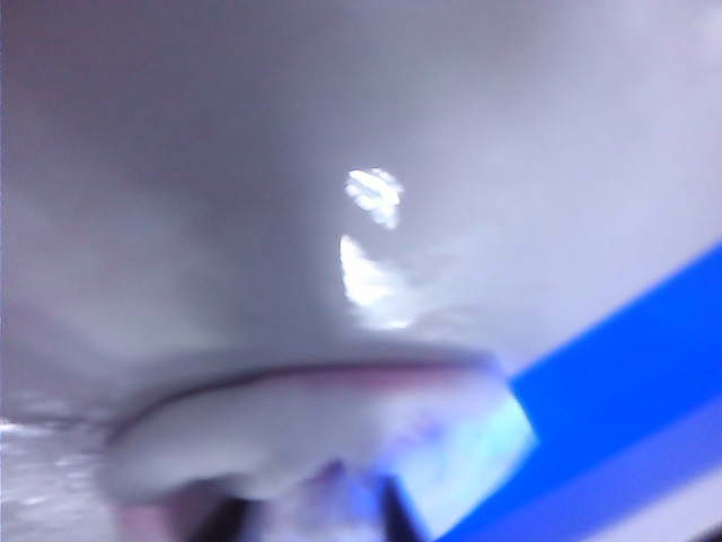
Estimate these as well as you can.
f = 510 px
What depth does the camera see the spot at pixel (23, 81) at? Around 57 millimetres.
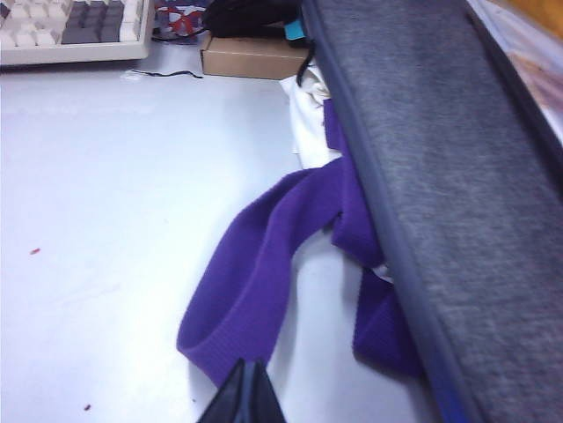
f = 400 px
What depth does the camera see the spot at pixel (77, 272) at? Around 253 millimetres.
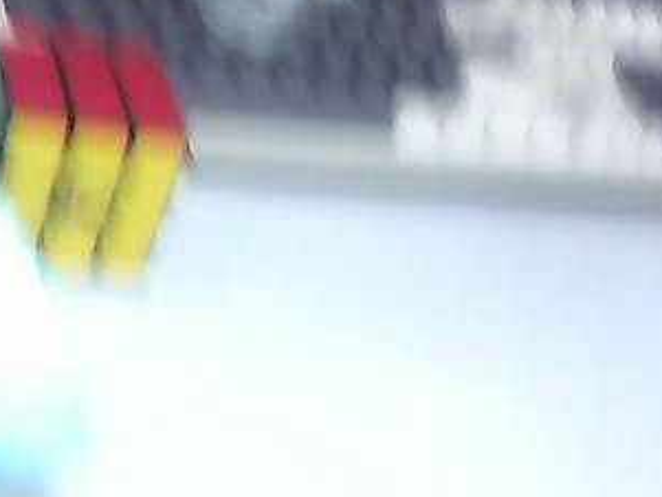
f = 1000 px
What depth does the camera see the spot at pixel (207, 170) at? Around 394 millimetres.
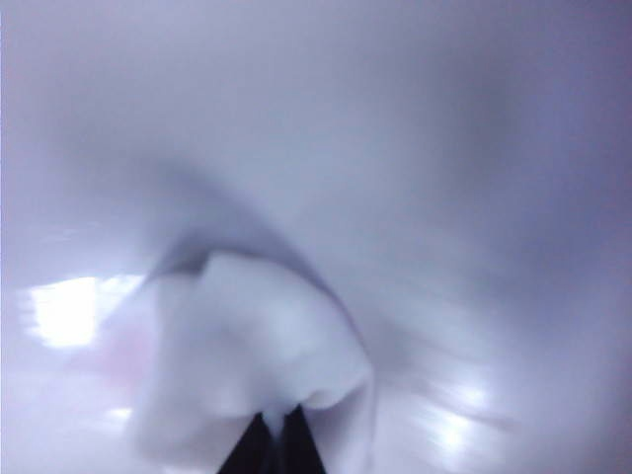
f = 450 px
What depth does the camera see the spot at pixel (238, 317) at? Around 102 millimetres.
